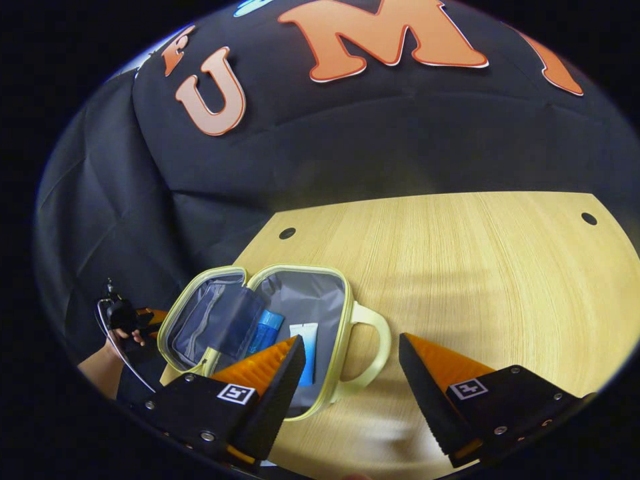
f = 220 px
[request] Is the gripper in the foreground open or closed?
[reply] The gripper is open.
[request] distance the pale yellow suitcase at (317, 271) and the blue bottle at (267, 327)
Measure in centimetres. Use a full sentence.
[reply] The actual distance between the pale yellow suitcase at (317, 271) and the blue bottle at (267, 327) is close to 14.6 centimetres.
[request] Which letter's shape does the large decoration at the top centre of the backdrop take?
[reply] The letter M
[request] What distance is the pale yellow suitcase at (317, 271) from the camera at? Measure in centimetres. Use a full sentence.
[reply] The depth of the pale yellow suitcase at (317, 271) is 35.6 centimetres.
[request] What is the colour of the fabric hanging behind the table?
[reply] The fabric behind the table is black.
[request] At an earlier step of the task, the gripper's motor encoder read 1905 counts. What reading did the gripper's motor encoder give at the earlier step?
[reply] The gripper's motor encoder read 1905 counts.
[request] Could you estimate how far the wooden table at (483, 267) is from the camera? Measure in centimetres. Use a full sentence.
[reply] Looking through the camera, the wooden table at (483, 267) is about 29.6 centimetres away.
